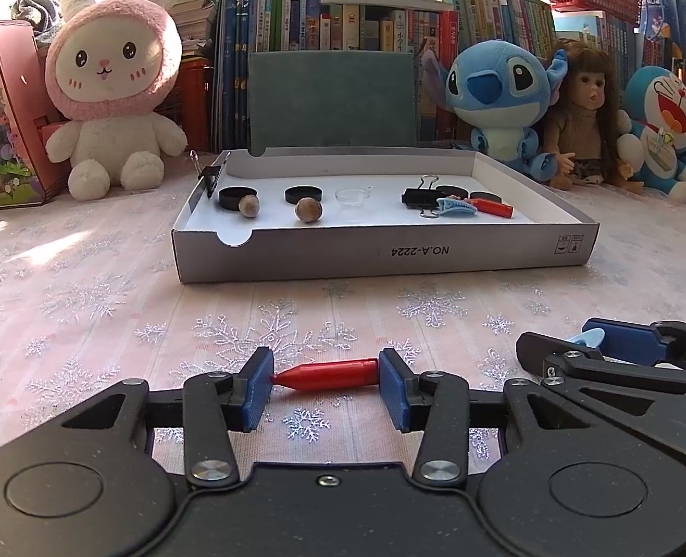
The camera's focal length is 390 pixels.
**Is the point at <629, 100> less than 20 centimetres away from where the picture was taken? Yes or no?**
no

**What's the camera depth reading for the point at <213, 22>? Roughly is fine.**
The point at <213, 22> sits about 42 centimetres away.

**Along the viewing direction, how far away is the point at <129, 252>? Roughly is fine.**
It's roughly 25 centimetres from the lens.

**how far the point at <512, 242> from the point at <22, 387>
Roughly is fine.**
roughly 30 centimetres

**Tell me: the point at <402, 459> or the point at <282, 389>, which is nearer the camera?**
Pretty sure it's the point at <402, 459>.

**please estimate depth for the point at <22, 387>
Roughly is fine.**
Somewhere near 13 centimetres.

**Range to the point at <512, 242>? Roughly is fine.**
Maybe 24 centimetres.

